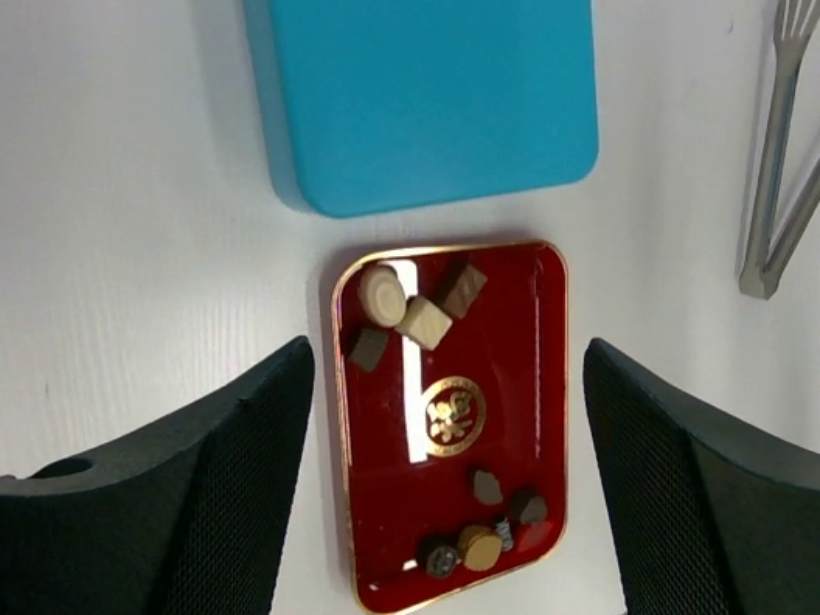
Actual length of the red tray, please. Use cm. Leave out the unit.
23.5
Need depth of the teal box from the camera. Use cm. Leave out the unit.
30.2
